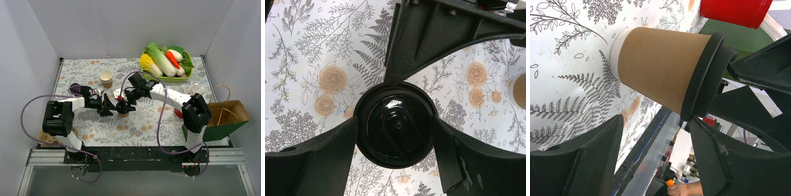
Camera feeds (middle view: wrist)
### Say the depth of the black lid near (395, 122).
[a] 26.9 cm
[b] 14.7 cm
[b]

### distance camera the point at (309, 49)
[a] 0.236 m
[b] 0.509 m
[a]

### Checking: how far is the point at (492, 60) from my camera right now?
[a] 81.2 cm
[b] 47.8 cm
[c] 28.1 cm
[c]

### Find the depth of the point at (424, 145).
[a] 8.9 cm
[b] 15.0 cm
[b]

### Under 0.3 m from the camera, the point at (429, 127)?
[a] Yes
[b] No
[a]

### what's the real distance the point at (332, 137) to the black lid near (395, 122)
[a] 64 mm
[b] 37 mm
[a]

